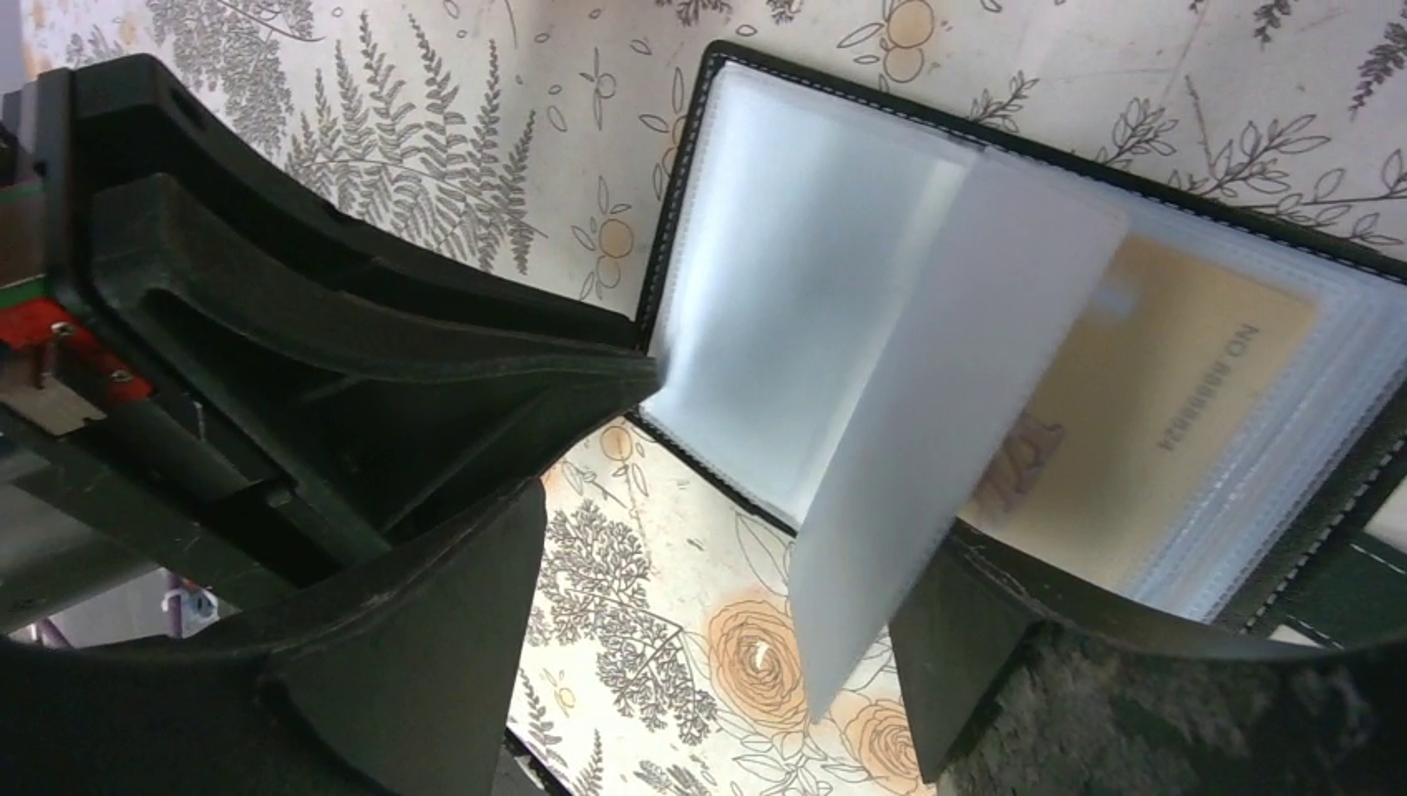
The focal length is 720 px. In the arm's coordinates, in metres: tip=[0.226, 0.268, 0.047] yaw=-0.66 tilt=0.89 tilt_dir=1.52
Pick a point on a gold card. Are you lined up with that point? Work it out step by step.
Gold card: at (1160, 377)
Going straight down, the gripper lands at: (803, 452)
Error right in the picture: about 0.076 m
Error up in the picture: about 0.025 m
Picture right, in the arm's axes = (cos(yaw), sin(yaw)) = (cos(-0.66), sin(-0.66)) = (0.790, -0.613)
Picture up, in the arm's axes = (-sin(yaw), cos(yaw)) = (0.613, 0.790)
Move = error right * picture right + error up * picture up = 0.076 * (0.790, -0.613) + 0.025 * (0.613, 0.790) = (0.075, -0.027) m
Goal = tip + move = (0.226, 0.268) + (0.075, -0.027) = (0.301, 0.241) m
Length of the move = sqrt(0.075^2 + (-0.027)^2) = 0.080 m
Lined up (within 0.02 m)? 0.080 >= 0.02, so no
